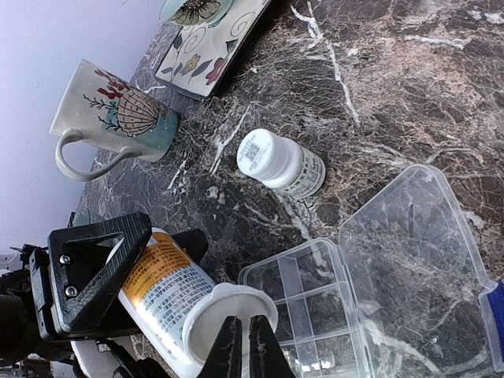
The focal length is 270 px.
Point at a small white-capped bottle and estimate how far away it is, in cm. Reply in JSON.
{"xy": [270, 157], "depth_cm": 13.0}
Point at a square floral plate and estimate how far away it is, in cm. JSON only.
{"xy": [201, 51], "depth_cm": 31.3}
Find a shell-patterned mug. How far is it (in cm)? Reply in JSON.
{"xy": [104, 113], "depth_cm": 24.4}
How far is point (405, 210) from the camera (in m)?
0.121
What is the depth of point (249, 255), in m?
0.185
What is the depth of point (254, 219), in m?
0.191
